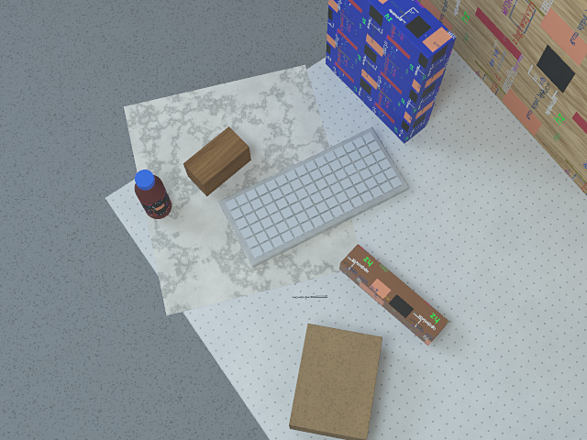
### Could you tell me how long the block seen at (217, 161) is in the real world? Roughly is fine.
around 0.1 m

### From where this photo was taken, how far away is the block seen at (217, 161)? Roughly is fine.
Estimated at 1.3 m.

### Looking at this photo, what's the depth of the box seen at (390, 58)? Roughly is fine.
About 1.2 m.

